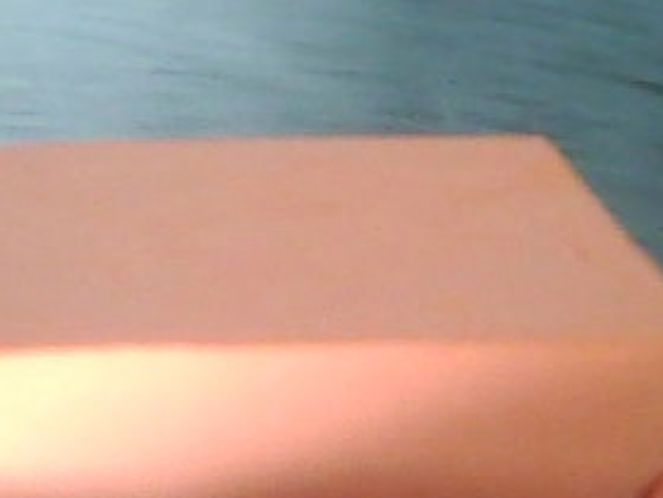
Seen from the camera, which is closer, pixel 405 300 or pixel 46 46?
pixel 405 300

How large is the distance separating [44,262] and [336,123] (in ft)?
0.408

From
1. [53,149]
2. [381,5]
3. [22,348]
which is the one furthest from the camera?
[381,5]

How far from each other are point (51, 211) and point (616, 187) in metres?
0.130

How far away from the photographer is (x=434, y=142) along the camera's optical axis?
0.121 m

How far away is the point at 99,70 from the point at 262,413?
0.145 metres

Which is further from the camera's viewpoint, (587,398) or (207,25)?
(207,25)

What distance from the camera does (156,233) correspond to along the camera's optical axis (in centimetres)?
9.4

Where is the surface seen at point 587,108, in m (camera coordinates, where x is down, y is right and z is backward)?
(-0.024, 0.044, -0.206)

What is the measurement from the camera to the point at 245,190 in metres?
0.106

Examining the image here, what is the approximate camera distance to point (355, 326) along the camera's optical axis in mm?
76

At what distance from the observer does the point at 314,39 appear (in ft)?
0.677

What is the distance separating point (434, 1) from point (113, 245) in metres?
0.126

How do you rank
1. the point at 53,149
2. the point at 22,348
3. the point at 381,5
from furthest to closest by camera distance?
1. the point at 381,5
2. the point at 53,149
3. the point at 22,348

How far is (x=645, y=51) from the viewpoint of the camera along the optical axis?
0.672 ft

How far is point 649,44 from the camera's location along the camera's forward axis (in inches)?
8.06

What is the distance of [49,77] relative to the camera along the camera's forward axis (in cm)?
20.8

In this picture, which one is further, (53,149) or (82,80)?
(82,80)

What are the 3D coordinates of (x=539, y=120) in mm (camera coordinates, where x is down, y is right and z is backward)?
(-22, 36, -207)

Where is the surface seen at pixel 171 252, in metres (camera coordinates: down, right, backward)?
(0.000, -0.012, -0.090)

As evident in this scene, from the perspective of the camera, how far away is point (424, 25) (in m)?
0.206

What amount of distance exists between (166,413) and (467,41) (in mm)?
144

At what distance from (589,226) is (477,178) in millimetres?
15
